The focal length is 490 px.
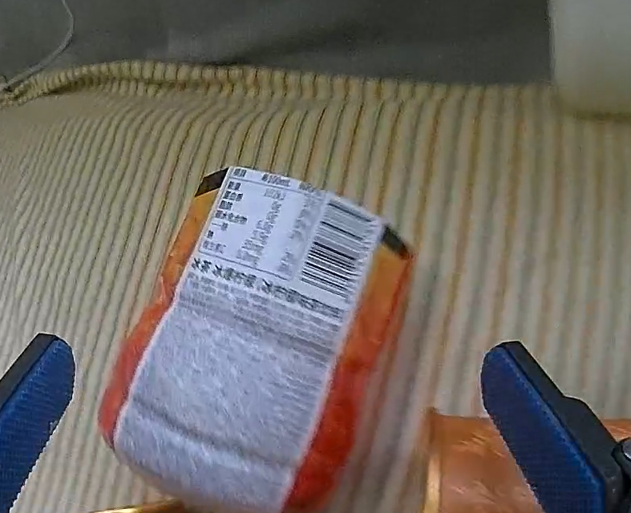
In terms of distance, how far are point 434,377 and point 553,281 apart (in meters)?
0.059

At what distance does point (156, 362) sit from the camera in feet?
0.425

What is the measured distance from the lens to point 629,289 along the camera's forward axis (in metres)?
0.165

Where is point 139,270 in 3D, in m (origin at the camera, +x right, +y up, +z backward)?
(-0.090, -0.008, -0.244)

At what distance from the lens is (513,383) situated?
0.097 metres

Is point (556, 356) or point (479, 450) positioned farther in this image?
point (556, 356)

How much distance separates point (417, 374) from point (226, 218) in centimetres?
9.7

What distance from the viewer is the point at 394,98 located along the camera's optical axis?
0.238 metres

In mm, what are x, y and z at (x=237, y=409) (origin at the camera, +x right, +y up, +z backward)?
(-19, -40, -122)

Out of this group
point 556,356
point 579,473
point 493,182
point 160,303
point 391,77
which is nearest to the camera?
point 579,473

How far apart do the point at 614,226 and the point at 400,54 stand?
0.139 meters

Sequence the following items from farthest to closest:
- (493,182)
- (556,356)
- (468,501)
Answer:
(493,182), (556,356), (468,501)

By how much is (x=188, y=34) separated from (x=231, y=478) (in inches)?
10.21

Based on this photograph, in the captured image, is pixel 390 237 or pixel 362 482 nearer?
pixel 390 237

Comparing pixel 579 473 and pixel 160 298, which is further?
pixel 160 298

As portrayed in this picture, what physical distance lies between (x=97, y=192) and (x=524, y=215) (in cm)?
23.1

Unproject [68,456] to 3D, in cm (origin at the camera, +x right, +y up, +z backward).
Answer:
(-12.5, -10.9, -22.1)

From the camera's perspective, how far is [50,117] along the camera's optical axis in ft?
1.040

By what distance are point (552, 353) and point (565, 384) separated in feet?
0.044

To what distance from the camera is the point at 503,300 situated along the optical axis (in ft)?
0.601

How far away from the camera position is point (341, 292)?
136 mm

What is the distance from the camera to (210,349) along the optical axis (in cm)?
12.7

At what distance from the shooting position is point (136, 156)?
0.888ft
